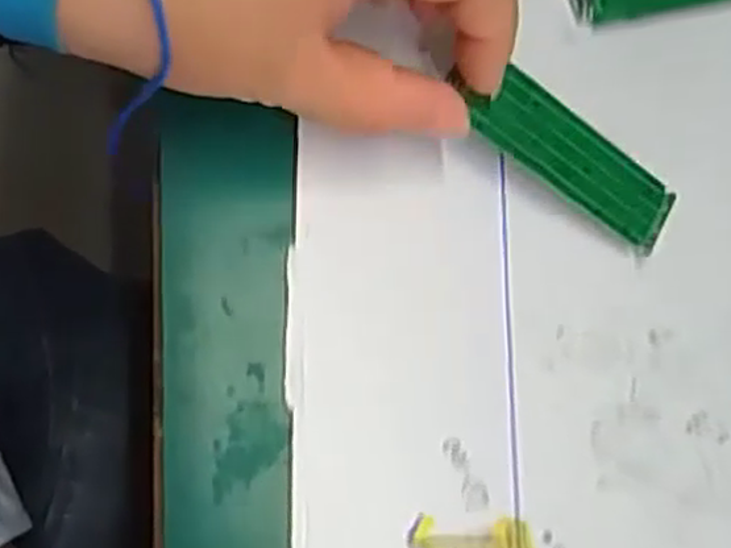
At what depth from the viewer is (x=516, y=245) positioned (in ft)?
0.84

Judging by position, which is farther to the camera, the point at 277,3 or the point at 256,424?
the point at 256,424

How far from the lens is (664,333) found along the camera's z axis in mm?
263

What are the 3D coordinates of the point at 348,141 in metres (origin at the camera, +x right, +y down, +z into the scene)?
(-0.005, -0.037, 0.248)

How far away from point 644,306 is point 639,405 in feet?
0.09

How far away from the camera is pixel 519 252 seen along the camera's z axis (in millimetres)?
257

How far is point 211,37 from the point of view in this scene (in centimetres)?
21.3

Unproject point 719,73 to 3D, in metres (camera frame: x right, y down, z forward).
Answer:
(0.105, -0.061, 0.291)

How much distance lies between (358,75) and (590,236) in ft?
0.27

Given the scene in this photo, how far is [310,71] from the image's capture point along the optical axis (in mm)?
224

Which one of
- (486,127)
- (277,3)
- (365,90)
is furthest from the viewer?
(486,127)

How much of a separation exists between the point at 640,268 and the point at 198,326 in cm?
21.7

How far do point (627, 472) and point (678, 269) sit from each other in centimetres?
5.9

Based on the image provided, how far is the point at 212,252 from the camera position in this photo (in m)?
0.41

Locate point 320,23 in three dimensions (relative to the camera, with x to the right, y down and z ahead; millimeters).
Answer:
(-11, -60, 214)

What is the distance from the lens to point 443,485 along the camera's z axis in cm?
24.4

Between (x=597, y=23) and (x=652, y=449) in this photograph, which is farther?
(x=597, y=23)

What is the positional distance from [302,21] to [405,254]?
2.87 inches

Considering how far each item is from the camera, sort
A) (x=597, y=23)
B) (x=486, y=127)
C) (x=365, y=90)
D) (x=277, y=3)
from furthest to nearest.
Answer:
(x=597, y=23) → (x=486, y=127) → (x=365, y=90) → (x=277, y=3)

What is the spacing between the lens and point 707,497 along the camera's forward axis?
0.834 feet

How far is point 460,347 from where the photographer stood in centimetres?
25.2

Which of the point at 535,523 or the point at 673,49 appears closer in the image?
the point at 535,523

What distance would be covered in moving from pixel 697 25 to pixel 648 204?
0.218 feet
